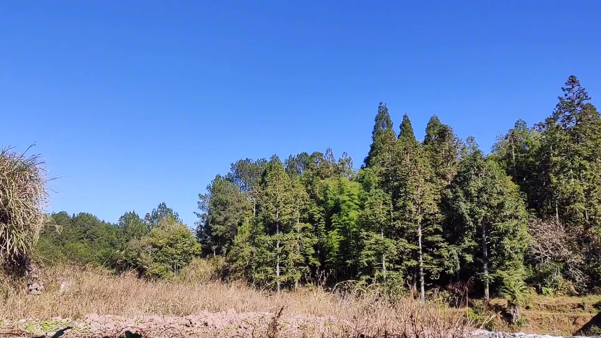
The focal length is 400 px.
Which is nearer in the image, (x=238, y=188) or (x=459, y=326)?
(x=459, y=326)

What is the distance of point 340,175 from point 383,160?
340 inches

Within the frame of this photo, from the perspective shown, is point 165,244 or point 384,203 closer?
point 384,203

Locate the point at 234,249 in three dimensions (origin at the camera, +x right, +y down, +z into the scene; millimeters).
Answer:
(-5787, 7080, 35281)

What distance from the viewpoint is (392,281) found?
24.1 metres

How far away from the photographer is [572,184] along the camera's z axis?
2577 centimetres

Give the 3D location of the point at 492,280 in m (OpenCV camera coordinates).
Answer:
(10.79, 6.28, 22.61)

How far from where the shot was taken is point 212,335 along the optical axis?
4223mm

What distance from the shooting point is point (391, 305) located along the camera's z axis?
4191mm

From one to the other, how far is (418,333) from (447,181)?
30217 millimetres

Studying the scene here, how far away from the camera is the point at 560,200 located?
27.0 metres

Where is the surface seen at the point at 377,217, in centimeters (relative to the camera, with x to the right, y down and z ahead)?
(503, 316, 2609)

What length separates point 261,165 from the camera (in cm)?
5931

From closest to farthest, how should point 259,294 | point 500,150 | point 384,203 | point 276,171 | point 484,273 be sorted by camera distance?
point 259,294 → point 484,273 → point 384,203 → point 276,171 → point 500,150

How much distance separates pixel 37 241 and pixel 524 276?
24.3 meters

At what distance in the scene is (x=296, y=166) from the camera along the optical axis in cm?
5781

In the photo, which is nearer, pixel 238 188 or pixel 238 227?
pixel 238 227

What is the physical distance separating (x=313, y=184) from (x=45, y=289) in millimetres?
33373

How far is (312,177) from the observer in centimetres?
4225

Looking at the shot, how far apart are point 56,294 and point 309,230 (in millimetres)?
27186

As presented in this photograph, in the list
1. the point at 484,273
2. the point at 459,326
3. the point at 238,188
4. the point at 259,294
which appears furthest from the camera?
the point at 238,188

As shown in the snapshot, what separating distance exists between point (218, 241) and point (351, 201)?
22370 mm

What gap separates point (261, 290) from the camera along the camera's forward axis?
7496 millimetres
